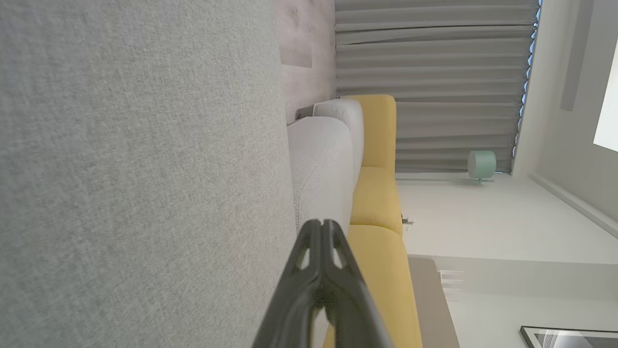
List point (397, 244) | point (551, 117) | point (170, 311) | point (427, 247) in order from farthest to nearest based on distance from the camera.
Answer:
point (551, 117) > point (427, 247) > point (397, 244) > point (170, 311)

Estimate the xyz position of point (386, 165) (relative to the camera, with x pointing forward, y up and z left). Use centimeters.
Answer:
(290.1, 8.0, -73.2)

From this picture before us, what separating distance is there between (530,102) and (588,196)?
1195 millimetres

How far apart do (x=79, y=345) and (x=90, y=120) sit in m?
0.090

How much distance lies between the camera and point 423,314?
1474mm

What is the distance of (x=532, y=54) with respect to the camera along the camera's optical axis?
10.312ft

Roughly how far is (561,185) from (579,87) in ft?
3.068

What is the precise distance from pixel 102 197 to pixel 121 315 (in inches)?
2.11

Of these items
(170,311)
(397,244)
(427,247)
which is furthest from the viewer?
(427,247)

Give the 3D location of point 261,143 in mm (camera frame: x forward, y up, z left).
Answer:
(295, 28, 45)

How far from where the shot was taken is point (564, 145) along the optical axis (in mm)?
2952

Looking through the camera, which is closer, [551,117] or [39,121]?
[39,121]

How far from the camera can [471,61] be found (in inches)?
130.20

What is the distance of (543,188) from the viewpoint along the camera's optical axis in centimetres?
305.0

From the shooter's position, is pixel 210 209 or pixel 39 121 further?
pixel 210 209

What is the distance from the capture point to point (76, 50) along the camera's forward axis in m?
0.123

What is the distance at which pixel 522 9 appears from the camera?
121.40 inches

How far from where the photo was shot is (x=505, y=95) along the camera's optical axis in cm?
333.7

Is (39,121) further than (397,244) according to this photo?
No

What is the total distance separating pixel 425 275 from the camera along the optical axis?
1793 mm

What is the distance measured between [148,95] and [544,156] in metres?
4.147

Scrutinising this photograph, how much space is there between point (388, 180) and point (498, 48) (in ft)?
6.644

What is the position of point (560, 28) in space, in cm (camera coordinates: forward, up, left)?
(302.4, 144.8, -249.0)
